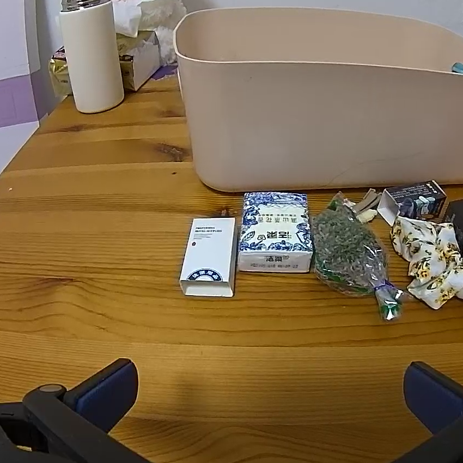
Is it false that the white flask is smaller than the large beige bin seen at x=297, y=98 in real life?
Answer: no
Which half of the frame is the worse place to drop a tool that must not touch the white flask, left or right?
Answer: left
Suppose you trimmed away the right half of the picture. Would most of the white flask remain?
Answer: yes
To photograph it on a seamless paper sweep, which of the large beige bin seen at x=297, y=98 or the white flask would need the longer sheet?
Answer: the large beige bin
